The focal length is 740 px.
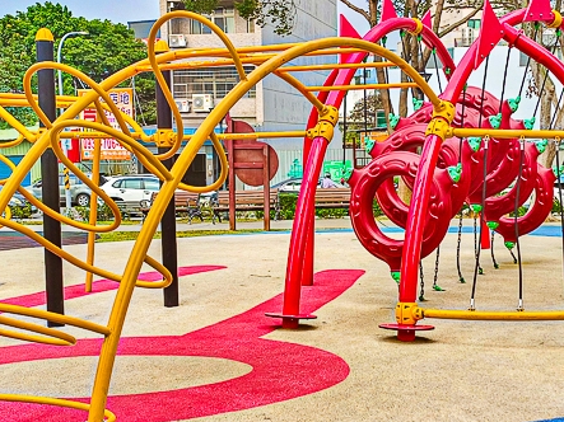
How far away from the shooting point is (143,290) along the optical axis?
894cm

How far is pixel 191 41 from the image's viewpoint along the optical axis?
3651 cm

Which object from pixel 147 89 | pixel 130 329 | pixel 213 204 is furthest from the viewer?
pixel 147 89

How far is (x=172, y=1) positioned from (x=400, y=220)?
97.7 ft

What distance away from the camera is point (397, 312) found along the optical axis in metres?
5.89

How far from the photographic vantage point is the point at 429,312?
557 cm

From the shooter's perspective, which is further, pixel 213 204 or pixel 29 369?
pixel 213 204

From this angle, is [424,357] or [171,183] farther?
[424,357]

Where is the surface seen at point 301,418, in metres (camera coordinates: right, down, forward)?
(0.12, 1.19, 4.24)

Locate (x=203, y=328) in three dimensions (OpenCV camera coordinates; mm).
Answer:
(-688, 1056, 6766)

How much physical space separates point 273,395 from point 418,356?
136 centimetres

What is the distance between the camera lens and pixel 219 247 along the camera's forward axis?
13.3m

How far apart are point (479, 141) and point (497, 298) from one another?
1.81 metres

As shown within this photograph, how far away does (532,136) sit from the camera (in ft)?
17.7

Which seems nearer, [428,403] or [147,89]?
[428,403]

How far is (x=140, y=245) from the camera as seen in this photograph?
10.8ft

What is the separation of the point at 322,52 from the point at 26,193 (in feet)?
6.46

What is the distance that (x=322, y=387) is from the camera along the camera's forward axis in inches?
190

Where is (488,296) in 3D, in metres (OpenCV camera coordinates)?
(2.21, 0.92, 7.74)

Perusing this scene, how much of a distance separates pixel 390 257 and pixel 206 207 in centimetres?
1392

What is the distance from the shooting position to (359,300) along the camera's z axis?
7.83 m

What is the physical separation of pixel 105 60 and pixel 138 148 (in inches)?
1481

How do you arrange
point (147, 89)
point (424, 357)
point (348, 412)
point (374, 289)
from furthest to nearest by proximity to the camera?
point (147, 89), point (374, 289), point (424, 357), point (348, 412)
